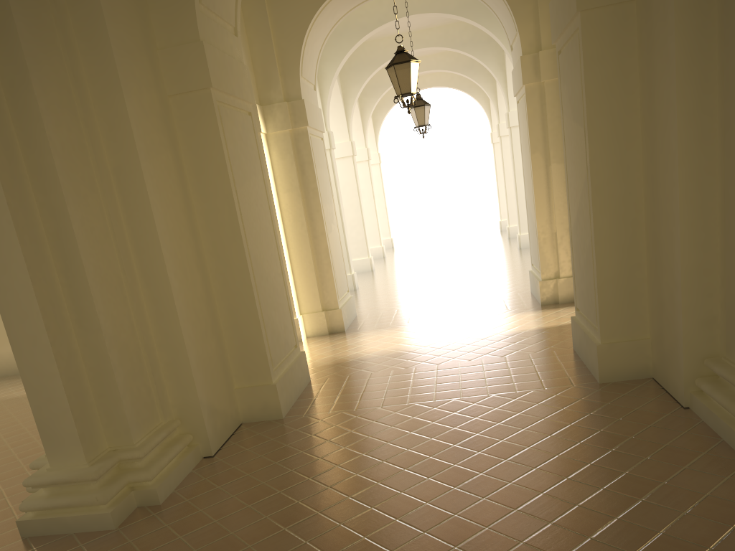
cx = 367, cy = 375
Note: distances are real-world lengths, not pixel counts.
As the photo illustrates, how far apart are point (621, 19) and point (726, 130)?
5.67 feet

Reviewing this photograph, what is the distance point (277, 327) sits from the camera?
24.9 feet

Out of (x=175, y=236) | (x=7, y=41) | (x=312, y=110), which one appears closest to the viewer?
(x=7, y=41)

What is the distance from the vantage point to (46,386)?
5.17 meters

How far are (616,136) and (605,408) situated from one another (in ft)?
8.53

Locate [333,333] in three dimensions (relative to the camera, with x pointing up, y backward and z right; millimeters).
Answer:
(781, -11543, -626)

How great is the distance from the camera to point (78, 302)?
17.4ft

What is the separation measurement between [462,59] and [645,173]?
1802 centimetres

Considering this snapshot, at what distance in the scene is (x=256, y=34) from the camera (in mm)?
10194

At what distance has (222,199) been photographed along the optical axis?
21.8ft

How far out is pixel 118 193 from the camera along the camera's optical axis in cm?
576

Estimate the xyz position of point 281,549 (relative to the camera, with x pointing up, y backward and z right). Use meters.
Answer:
(-1.23, -4.45, -0.61)

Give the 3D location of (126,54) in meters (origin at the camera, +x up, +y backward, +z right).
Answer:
(2.88, -5.63, -2.16)

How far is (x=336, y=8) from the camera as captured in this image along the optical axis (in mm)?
10658

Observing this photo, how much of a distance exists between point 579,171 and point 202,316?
4.25 metres

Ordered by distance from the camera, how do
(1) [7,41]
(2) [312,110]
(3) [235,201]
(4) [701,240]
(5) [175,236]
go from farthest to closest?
(2) [312,110], (3) [235,201], (5) [175,236], (4) [701,240], (1) [7,41]

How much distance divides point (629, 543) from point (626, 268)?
3.42 m

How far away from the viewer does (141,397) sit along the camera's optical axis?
5.85 meters

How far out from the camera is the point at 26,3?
16.0ft

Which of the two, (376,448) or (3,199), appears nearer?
(3,199)

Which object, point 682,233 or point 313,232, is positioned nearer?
point 682,233

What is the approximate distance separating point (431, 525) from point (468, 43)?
17405mm

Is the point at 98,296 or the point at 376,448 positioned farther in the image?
the point at 376,448
